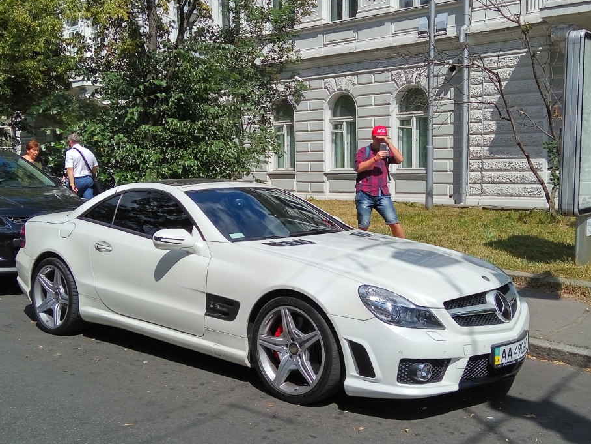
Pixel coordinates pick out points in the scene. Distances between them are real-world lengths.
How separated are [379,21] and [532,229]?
392 inches

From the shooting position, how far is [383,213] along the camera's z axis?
8.89 m

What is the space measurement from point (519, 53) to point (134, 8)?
912 cm

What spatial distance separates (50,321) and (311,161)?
15666 millimetres

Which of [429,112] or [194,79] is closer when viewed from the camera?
[194,79]

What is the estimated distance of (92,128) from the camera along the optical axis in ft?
38.0

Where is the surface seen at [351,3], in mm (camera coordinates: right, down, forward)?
(1683, -6509, 20164)

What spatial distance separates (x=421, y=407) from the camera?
453cm

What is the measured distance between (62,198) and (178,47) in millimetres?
3793

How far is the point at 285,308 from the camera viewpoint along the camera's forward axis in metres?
4.51

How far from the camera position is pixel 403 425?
4.23 metres

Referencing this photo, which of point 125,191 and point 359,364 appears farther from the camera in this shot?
point 125,191

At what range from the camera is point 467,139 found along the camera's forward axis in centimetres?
1750

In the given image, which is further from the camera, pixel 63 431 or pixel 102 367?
pixel 102 367

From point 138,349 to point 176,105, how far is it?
6.23 meters

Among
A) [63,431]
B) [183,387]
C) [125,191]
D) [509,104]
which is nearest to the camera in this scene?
[63,431]

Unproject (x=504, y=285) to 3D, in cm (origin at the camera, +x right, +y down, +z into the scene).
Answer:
(149, 45, 478)

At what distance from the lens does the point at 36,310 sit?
638 centimetres

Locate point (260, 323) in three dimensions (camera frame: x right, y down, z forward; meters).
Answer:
(-0.24, 0.69, 4.64)

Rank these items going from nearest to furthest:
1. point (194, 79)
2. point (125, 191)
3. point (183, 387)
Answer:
point (183, 387), point (125, 191), point (194, 79)

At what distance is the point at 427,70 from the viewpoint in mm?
17514

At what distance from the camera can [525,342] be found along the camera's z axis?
4.65 metres

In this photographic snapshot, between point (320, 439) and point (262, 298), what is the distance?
42.0 inches
